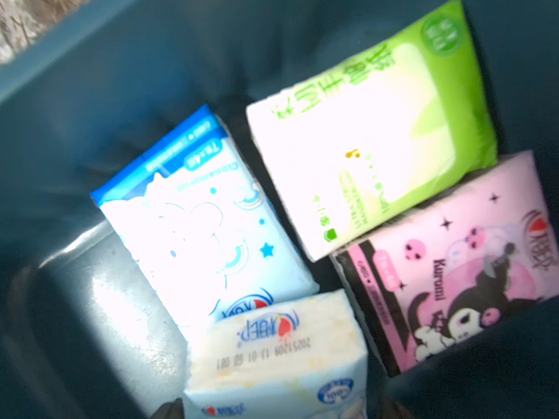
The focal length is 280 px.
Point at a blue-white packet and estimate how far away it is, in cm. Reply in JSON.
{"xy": [279, 377], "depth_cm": 8.0}
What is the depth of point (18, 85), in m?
0.060
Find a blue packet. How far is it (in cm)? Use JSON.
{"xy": [200, 228], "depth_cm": 10.0}
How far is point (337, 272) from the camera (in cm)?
10.9
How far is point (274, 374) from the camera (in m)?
0.080
